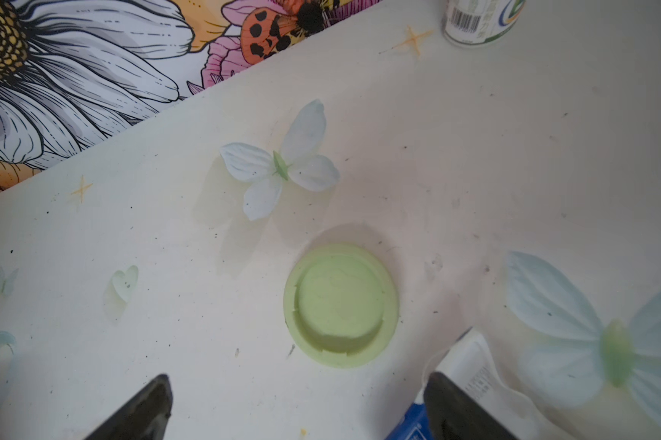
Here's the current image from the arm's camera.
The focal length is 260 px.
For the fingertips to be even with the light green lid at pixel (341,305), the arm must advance 8.5 centimeters.
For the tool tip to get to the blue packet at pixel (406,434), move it 5.9 centimeters right, 6.4 centimeters down and 1.9 centimeters forward.
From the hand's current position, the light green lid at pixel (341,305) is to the right.
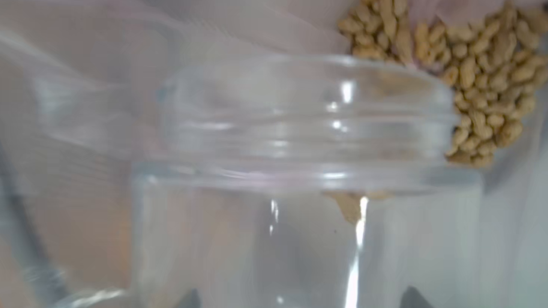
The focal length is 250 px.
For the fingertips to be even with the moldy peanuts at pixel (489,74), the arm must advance 17.4 centimeters.
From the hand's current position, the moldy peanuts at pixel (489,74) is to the right.
